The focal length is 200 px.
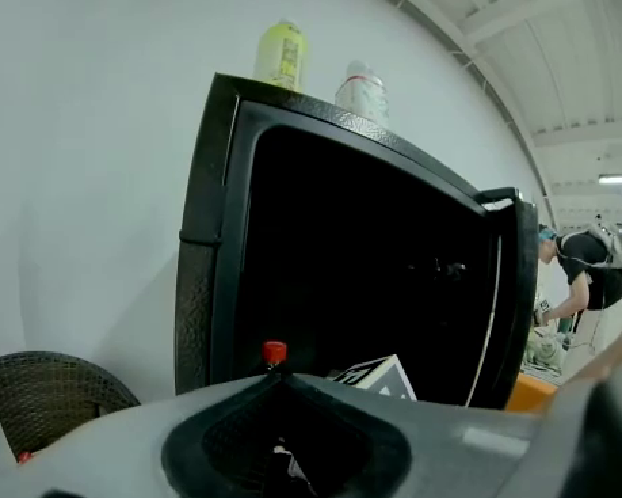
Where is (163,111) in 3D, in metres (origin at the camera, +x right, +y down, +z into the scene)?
(-0.362, -0.371, 0.406)

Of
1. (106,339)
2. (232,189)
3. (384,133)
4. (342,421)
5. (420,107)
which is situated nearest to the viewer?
(342,421)

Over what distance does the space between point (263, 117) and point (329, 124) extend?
0.156 ft

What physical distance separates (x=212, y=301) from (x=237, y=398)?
0.05 metres

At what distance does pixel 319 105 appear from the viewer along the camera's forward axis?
0.446 feet

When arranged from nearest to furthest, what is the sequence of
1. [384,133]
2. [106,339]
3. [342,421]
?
[342,421] < [384,133] < [106,339]

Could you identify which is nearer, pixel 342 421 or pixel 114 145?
pixel 342 421

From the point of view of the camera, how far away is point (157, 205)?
40.4 cm

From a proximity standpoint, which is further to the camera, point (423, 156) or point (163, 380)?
point (163, 380)

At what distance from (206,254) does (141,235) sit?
17.41 inches

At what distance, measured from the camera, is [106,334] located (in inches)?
12.65

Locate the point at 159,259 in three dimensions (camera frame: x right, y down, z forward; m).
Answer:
(-0.352, 0.017, 0.401)

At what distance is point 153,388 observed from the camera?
1.174 ft

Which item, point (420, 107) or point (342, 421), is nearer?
point (342, 421)

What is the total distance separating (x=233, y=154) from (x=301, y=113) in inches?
2.25

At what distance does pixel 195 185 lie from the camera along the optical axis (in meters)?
0.10

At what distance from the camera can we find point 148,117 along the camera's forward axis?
38.8 cm

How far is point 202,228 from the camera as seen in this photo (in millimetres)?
101

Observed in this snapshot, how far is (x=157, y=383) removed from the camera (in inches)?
14.37

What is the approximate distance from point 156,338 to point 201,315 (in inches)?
17.95

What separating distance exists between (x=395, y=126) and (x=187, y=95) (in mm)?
732

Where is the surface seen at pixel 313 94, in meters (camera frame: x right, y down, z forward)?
(0.022, -0.504, 0.602)

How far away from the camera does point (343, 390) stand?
0.08 m
